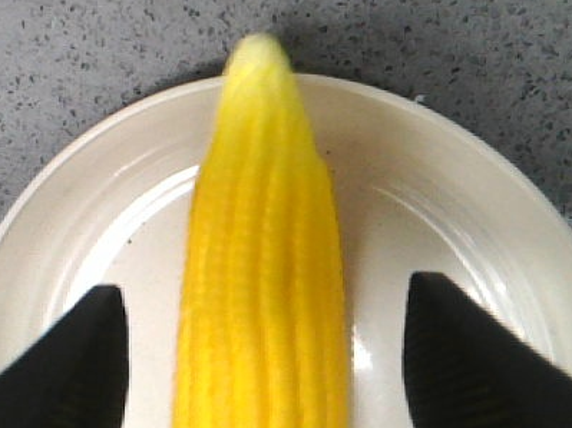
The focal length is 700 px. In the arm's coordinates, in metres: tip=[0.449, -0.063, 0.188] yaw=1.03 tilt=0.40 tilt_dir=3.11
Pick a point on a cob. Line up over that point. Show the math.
Cob: pixel (260, 402)
Spot straight below the gripper: (303, 265)
Error right in the image: about -0.009 m
Error up in the image: about -0.031 m
Image right, in the arm's axes = (cos(yaw), sin(yaw)) = (cos(1.03), sin(1.03)) = (0.515, 0.857)
Image up, in the arm's axes = (-sin(yaw), cos(yaw)) = (-0.857, 0.515)
Move = error right * image right + error up * image up = -0.009 * (0.515, 0.857) + (-0.031) * (-0.857, 0.515) = (0.022, -0.024) m
New position = tip + move = (0.449, -0.063) + (0.022, -0.024) = (0.471, -0.087) m
Length of the move = sqrt(0.022^2 + (-0.024)^2) = 0.033 m
Lined up before the move (within 0.02 m)? 0.033 >= 0.02, so no
